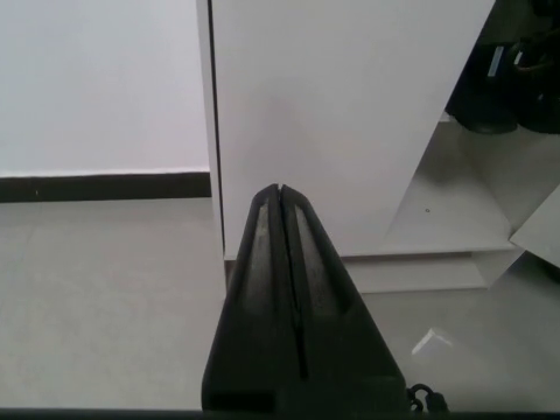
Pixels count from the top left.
What's the camera depth reading for the spot at pixel [553, 271]?
A: 68.6 centimeters
B: 38.5 centimeters
-> A: 68.6 centimeters
Less than 130 centimeters between the lens and the spot at pixel [461, 256]?
A: No
B: Yes
-> B: Yes
Need depth of the closed door at [343, 117] from the camera.
A: 35.4 centimeters
B: 9.9 centimeters
C: 18.7 centimeters
-> A: 35.4 centimeters
Of the tiled floor at [51, 303] and the spot at pixel [300, 167], which is a longer way from the camera?
A: the spot at pixel [300, 167]
B: the tiled floor at [51, 303]
-> B: the tiled floor at [51, 303]
What's the camera's distance to the spot at pixel [426, 121]?
A: 18.1 centimeters
B: 75.5 centimeters
C: 154.1 centimeters
D: 37.0 centimeters
-> D: 37.0 centimeters
From the camera, how far is the spot at pixel [517, 159]?
A: 36.5 centimeters
B: 54.9 centimeters
-> B: 54.9 centimeters
